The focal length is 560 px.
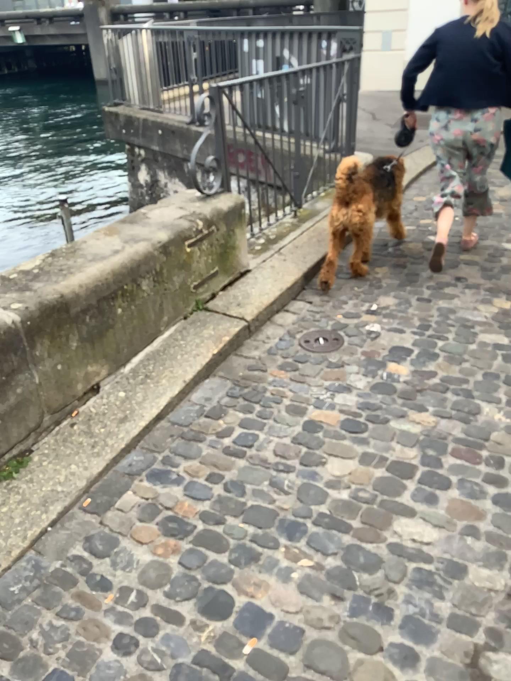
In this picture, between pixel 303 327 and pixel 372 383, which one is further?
pixel 303 327

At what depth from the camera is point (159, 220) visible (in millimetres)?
2891

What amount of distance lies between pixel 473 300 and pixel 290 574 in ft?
6.49

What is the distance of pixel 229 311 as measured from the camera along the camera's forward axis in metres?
3.04

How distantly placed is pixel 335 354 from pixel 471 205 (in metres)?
1.50

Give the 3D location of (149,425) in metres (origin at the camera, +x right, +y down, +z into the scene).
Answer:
(-0.44, 0.39, 2.32)

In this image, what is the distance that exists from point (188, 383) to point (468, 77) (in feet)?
7.11

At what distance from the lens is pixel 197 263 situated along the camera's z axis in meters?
3.02

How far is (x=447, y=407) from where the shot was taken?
7.43 feet

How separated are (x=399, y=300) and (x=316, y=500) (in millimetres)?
1573

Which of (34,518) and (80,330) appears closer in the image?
(34,518)

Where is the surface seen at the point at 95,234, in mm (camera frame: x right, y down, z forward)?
(-772, -482, 2709)

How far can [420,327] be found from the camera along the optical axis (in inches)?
112

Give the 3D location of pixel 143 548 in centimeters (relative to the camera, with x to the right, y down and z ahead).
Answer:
(-36, 69, 179)

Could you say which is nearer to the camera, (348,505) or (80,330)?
(348,505)

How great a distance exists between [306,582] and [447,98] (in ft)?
8.47

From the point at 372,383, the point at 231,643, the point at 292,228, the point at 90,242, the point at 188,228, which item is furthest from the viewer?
the point at 292,228

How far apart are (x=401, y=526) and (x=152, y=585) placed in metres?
0.80

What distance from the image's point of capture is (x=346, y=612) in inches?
60.4

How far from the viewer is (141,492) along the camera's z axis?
2.01 metres

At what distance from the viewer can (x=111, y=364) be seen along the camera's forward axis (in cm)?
255

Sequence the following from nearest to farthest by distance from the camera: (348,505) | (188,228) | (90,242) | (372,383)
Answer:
1. (348,505)
2. (372,383)
3. (90,242)
4. (188,228)

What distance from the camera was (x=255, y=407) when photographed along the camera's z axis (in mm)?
2389
